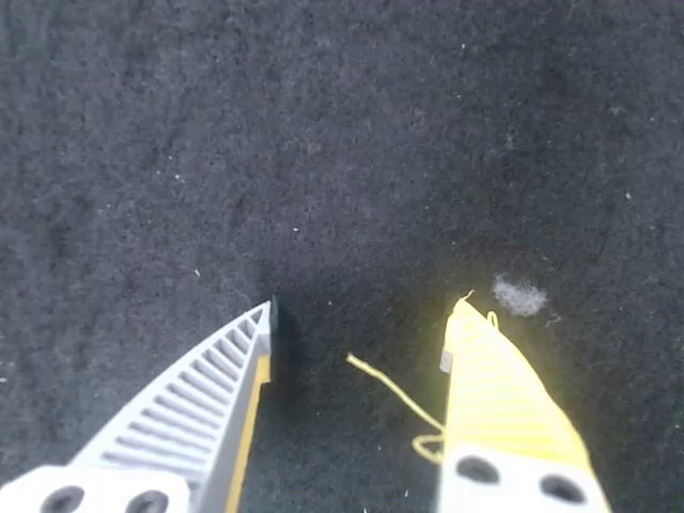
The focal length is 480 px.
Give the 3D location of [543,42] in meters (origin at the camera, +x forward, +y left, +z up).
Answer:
(0.122, -0.054, 0.052)

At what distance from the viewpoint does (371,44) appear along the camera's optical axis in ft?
0.39

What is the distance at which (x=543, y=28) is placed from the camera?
0.12 meters

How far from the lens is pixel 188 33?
4.54 inches

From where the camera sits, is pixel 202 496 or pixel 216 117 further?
pixel 216 117

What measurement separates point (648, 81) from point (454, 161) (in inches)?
2.15

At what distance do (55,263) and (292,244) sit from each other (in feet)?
0.18

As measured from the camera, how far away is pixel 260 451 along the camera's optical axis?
12.0 centimetres

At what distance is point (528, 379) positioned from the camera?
92 mm

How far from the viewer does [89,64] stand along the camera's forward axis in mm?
114

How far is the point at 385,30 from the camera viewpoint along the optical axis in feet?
0.39

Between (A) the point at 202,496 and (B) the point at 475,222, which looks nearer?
(A) the point at 202,496

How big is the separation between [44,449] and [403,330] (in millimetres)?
91

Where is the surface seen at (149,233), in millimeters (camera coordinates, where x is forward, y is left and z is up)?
(116, 43, 4)

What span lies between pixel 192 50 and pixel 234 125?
0.78 inches

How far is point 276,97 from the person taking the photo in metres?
0.12

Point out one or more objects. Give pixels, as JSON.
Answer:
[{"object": "loose yellow thread", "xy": [367, 368]}]

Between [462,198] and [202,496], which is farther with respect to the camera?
[462,198]
